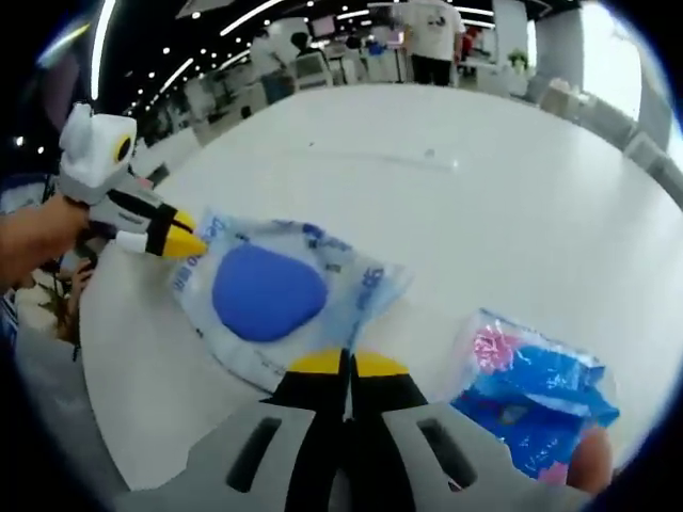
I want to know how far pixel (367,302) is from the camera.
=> 0.136 metres
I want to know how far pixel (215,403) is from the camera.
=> 0.122 metres
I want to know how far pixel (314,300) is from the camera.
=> 0.150 metres
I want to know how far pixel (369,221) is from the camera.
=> 0.212 metres
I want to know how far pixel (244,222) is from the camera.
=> 0.213 metres
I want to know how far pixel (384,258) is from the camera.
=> 0.181 metres
